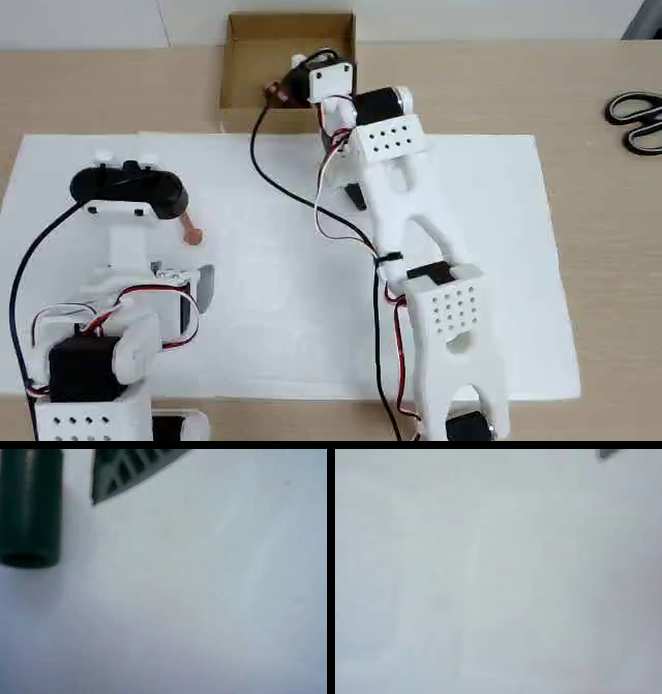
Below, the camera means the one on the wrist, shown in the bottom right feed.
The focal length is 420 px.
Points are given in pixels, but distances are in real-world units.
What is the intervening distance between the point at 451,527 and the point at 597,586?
90mm

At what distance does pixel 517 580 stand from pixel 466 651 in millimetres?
50

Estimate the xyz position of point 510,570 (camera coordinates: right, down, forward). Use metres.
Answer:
(0.007, -0.001, 0.245)

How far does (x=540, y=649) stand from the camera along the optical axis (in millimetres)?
250

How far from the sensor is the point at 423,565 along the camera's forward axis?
0.24 metres

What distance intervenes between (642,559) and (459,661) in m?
0.12

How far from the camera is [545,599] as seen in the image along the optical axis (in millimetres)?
249

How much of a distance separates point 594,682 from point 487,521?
109mm

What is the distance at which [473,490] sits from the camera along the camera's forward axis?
24.0 cm

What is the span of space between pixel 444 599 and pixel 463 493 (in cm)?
6.2

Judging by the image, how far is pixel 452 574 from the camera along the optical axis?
240 mm

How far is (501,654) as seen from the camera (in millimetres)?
247

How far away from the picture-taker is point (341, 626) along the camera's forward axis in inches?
9.16

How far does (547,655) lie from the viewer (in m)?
0.25

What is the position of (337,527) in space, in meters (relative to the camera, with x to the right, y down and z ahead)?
(-0.091, -0.025, 0.229)

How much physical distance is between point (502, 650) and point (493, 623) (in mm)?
16

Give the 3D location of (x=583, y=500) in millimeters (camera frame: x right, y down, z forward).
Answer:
(49, -41, 249)

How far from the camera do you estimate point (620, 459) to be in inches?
9.89
